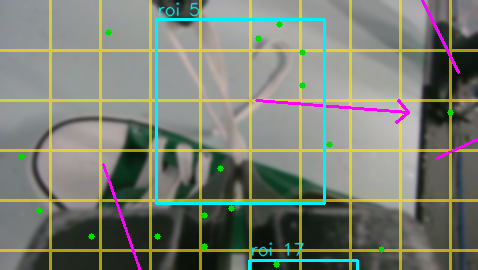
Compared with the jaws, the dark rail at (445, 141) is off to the right.
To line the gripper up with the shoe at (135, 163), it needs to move 7.0 cm to the left.
